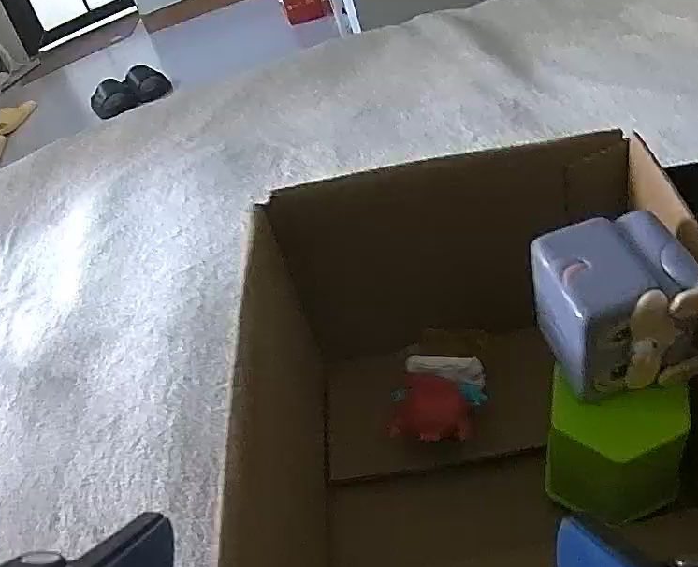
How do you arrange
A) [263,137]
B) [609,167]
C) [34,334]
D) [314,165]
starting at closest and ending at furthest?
[609,167] < [34,334] < [314,165] < [263,137]

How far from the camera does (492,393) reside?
28.3cm

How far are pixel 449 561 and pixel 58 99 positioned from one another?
251.8 centimetres

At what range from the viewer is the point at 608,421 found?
0.673 feet

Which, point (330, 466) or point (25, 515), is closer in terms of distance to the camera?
point (330, 466)

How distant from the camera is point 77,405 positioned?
370mm

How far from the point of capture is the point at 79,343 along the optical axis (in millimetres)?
423

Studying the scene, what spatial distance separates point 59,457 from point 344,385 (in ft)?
0.532

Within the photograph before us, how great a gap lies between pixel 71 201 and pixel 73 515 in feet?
1.221

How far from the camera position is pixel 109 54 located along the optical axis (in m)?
2.574

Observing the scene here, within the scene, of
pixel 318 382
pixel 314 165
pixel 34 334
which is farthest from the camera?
pixel 314 165

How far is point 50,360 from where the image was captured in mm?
416

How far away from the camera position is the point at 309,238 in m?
0.280

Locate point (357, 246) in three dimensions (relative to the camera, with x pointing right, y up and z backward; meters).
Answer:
(0.004, 0.015, -0.282)

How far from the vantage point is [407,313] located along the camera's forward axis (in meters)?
0.303

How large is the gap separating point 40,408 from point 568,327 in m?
0.312

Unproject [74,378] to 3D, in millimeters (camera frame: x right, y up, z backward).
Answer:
(-165, -54, -392)

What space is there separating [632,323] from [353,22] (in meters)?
1.629

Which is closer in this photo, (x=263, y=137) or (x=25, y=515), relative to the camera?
(x=25, y=515)

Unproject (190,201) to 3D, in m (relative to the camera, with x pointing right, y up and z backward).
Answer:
(-0.122, 0.064, -0.526)

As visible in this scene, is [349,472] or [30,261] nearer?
[349,472]

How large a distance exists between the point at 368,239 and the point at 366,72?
379mm

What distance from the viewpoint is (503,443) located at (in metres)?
0.263
